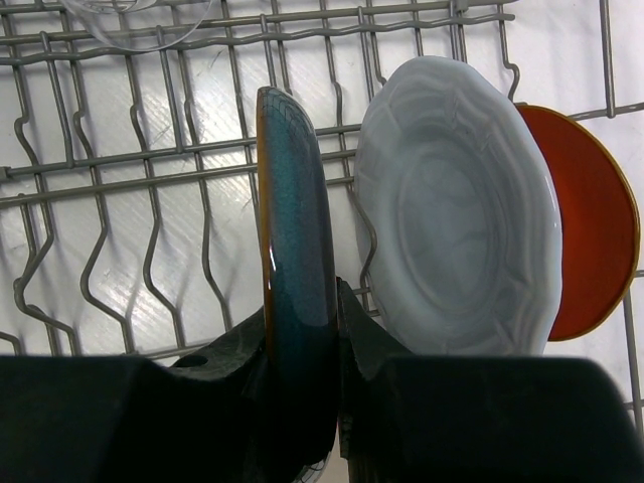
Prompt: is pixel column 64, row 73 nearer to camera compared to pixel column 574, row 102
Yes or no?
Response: yes

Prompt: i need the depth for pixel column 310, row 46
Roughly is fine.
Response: 0.24 metres

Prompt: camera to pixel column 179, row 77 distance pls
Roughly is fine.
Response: 0.23 metres

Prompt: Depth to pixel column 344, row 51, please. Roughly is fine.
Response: 0.24 metres

